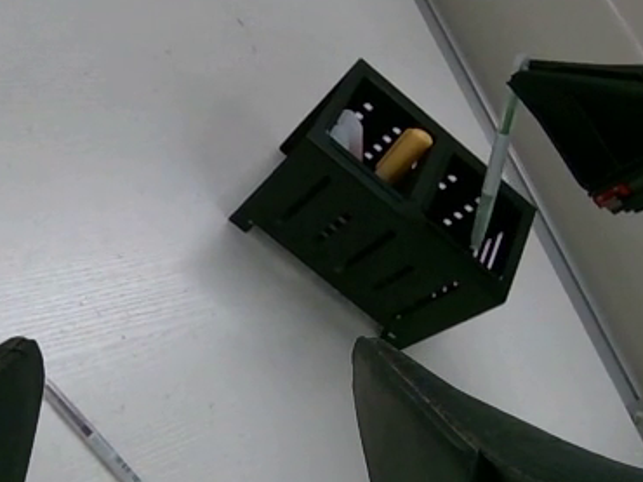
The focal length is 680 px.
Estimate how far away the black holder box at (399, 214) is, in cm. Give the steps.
Real size ≈ 14.6 cm
Opposite edges: (337, 288), (459, 145)
Apparent size = √((459 - 337)² + (288 - 145)²) = 188 px
Distance from the camera = focal length · real size / apparent size = 680 · 14.6 / 188 = 52.8 cm
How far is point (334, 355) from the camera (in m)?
0.563
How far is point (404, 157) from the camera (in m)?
0.517
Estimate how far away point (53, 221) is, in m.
0.504
